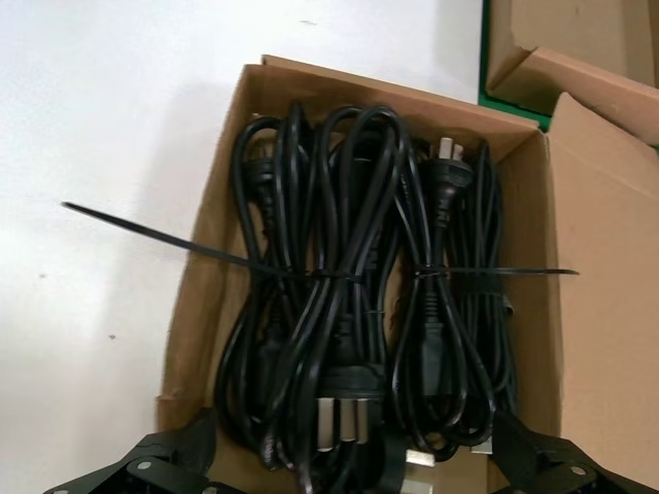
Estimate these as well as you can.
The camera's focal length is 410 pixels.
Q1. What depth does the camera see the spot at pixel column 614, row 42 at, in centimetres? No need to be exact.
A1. 37 centimetres

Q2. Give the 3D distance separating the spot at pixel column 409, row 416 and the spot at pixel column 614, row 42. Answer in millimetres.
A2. 386 millimetres

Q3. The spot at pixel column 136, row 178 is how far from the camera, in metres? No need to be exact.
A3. 0.25 metres

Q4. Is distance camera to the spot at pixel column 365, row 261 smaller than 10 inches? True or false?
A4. true

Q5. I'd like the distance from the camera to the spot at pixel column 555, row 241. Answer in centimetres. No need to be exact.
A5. 24 centimetres

